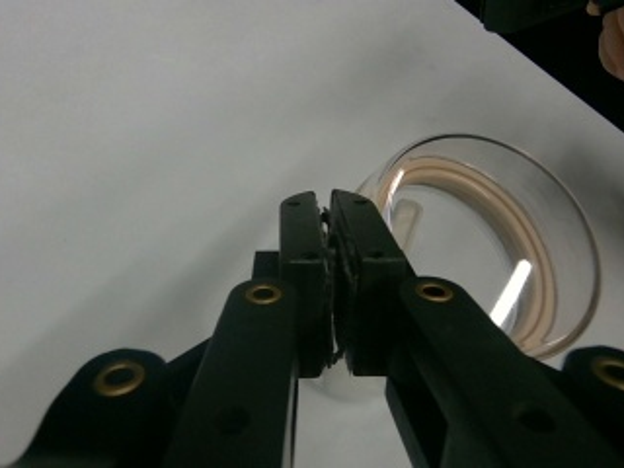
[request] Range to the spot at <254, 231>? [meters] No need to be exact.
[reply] 0.23
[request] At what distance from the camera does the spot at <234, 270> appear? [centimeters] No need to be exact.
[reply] 22
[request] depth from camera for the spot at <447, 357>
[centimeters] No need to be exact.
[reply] 6
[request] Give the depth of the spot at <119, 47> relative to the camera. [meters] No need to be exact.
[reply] 0.25
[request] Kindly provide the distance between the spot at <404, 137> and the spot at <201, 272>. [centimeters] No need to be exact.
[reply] 18
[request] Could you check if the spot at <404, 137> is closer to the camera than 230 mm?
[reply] no
